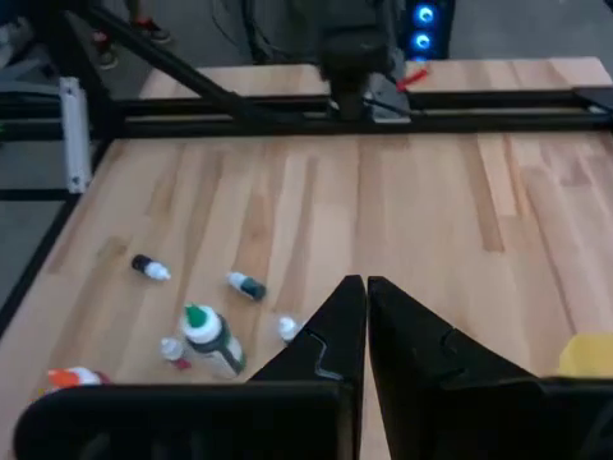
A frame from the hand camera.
The camera sees point (326,277) at a depth of 0.458m.
The camera sees point (432,256) at a depth of 0.459m.
The camera sees point (349,224) at a depth of 0.501m.
The camera sees point (425,40) at a depth of 1.801m.
The camera sees point (157,191) at a depth of 0.572m.
The camera sees point (521,115) at a depth of 0.567m.
Measured from the camera, point (548,77) is 0.631m away.
